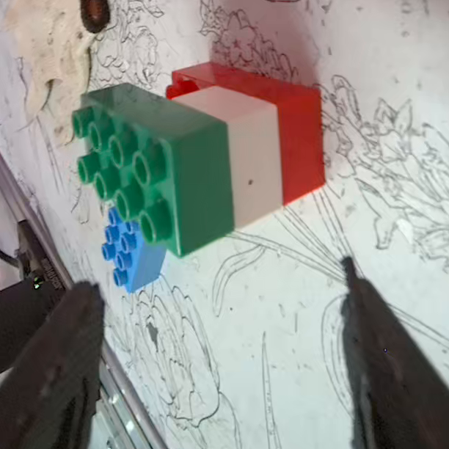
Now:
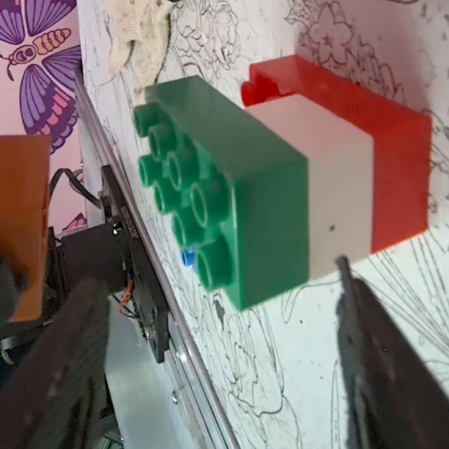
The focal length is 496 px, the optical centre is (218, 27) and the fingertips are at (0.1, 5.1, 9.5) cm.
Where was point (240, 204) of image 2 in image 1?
[175, 162]
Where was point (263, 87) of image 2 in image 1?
[184, 86]
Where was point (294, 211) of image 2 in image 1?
[219, 167]
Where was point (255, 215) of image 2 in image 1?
[188, 171]
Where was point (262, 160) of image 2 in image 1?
[190, 126]
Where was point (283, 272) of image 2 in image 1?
[213, 221]
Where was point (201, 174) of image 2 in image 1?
[140, 147]
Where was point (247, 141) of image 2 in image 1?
[176, 116]
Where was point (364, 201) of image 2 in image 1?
[275, 160]
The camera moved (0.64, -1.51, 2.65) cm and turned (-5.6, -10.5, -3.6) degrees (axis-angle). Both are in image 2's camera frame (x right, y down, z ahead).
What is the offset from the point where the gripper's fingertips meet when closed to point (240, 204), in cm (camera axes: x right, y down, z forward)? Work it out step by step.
Same point in image 1: (175, 162)
Lens distortion: small
With the camera's turn undone = (175, 162) rotated by (5.6, 10.5, 3.6) degrees = (259, 111)
Parallax in y = 111 − 204 = -93 px
Pixels from centre = 111 − 27 = 84 px
Depth = (focal length × move down − pixels from centre × move ahead) / parallax = (496 × (-1.51) − 84 × 2.65) / (-93) = (-748.96 − 222.6) / (-93) = -971.56 / (-93) = 10.4 cm
Right of the camera ≈ 0.5 cm
Down from the camera ≈ 3.5 cm
Offset = (right, down, depth) − fingertips = (0.5, 3.5, 10.4) − (0.1, 5.1, 9.5) = (0.4, -1.6, 0.9) cm
Between the fingers? no
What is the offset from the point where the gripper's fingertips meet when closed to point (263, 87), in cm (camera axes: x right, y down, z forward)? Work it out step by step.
Same point in image 1: (184, 86)
Lens distortion: small
With the camera's turn undone = (184, 86) rotated by (5.6, 10.5, 3.6) degrees = (273, 38)
Parallax in y = 38 − 87 = -49 px
Pixels from centre = 38 − 27 = 11 px
Depth = (focal length × move down − pixels from centre × move ahead) / parallax = (496 × (-1.51) − 11 × 2.65) / (-49) = (-748.96 − 29.15) / (-49) = -778.11 / (-49) = 15.9 cm
Right of the camera = (x − centre x) × depth / focal length = (263 − 218) × 15.9 / 496 = 1.4 cm
Down from the camera = (y − centre y) × depth / focal length = (87 − 27) × 15.9 / 496 = 1.9 cm
Offset = (right, down, depth) − fingertips = (1.4, 1.9, 15.9) − (0.1, 5.1, 9.5) = (1.3, -3.2, 6.4) cm
Between the fingers? no
